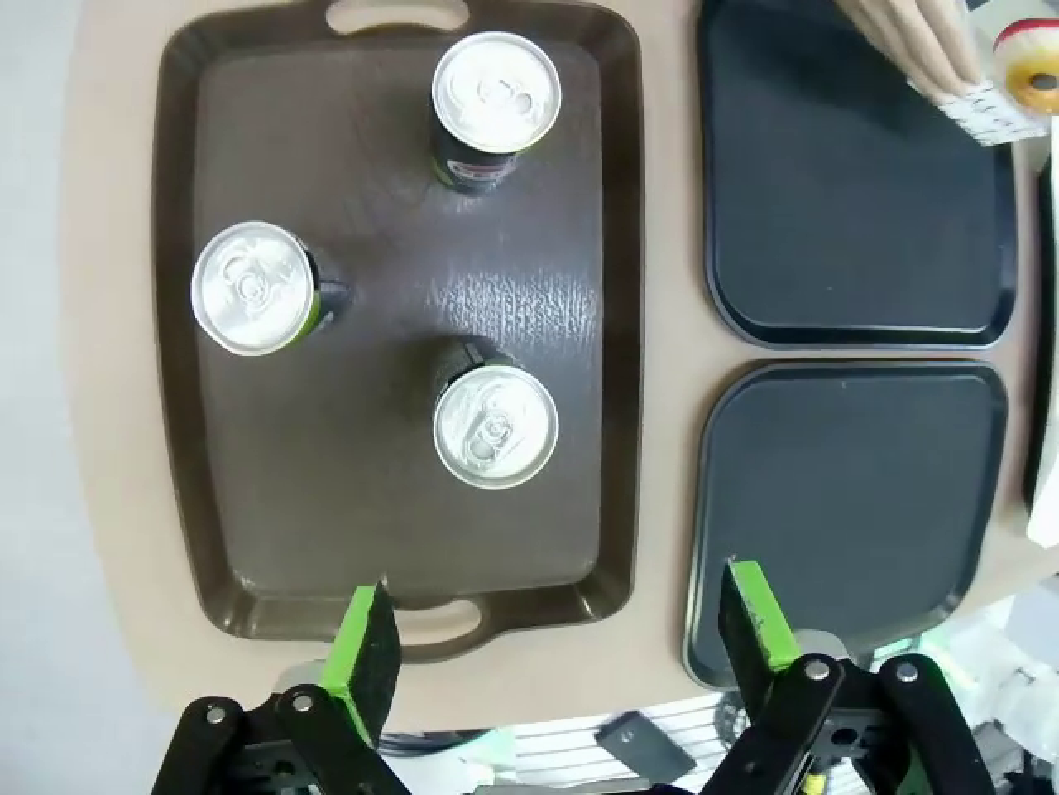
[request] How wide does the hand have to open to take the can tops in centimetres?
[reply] 5.2 centimeters
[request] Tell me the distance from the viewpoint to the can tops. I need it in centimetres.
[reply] 24.1 centimeters
